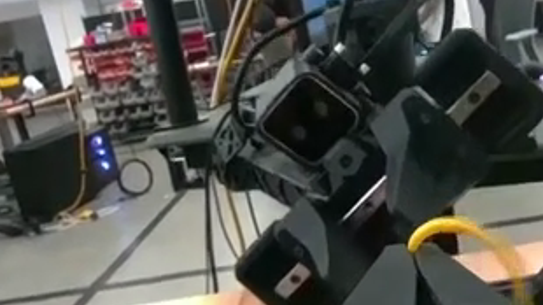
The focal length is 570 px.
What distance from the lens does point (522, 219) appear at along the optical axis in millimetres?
2506

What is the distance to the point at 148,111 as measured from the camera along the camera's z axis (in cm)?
540.4

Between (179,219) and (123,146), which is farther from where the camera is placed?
(123,146)

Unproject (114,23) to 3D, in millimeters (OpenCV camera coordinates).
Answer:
(-1306, -1099, 5144)

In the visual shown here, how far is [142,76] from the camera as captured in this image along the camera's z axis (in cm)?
531.7

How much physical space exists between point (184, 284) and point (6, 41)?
125.44 inches

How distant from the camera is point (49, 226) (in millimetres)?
4271

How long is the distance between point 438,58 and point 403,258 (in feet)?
0.679

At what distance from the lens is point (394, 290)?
0.081 m

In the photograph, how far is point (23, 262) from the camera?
364.7 cm

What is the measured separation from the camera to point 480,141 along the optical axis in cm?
27.8

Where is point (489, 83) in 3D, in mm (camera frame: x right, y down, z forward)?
(110, -35, 274)

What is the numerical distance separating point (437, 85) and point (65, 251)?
367.6 centimetres

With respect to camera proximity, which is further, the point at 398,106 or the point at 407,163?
the point at 398,106

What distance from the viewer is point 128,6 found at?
5114 millimetres

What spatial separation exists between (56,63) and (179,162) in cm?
451.5
